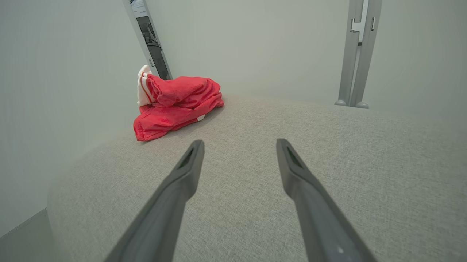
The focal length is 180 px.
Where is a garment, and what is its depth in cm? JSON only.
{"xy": [176, 101], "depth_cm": 35.0}
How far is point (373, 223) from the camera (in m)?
0.17
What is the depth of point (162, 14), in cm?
93.1
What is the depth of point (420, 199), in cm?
17.5
